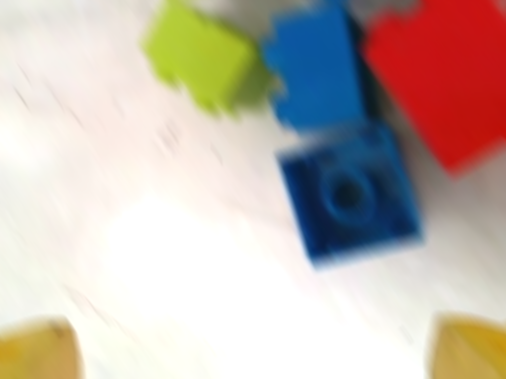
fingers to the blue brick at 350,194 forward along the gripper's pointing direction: 0.07 metres
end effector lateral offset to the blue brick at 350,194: 0.03 metres right
